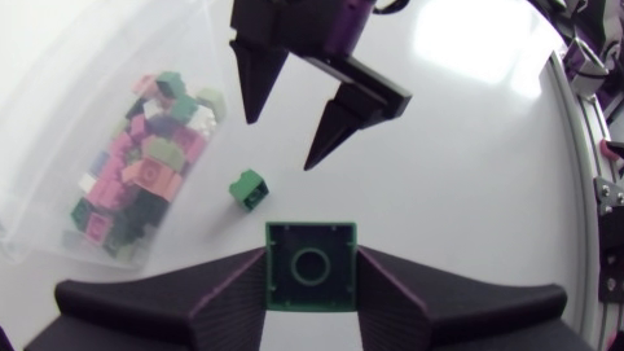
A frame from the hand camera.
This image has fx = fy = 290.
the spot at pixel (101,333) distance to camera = 3.9 cm
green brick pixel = (312,264)
